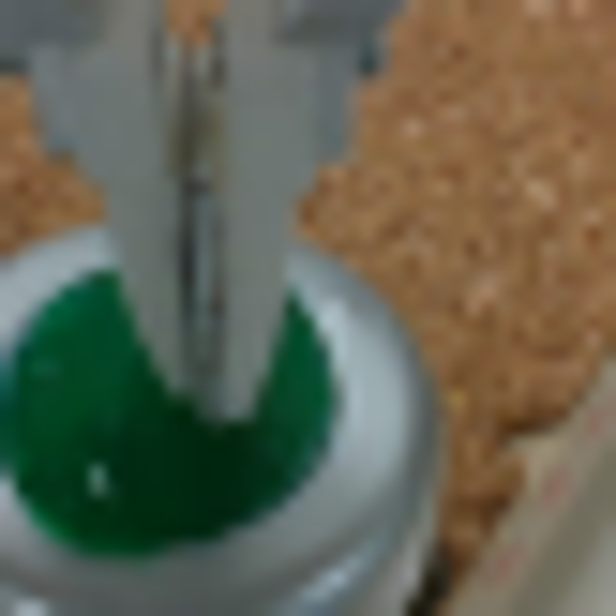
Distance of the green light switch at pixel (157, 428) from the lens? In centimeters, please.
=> 17.7
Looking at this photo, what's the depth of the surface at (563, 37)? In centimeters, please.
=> 28.4
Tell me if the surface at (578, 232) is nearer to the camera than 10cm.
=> no
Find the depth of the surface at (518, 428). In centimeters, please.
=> 22.9
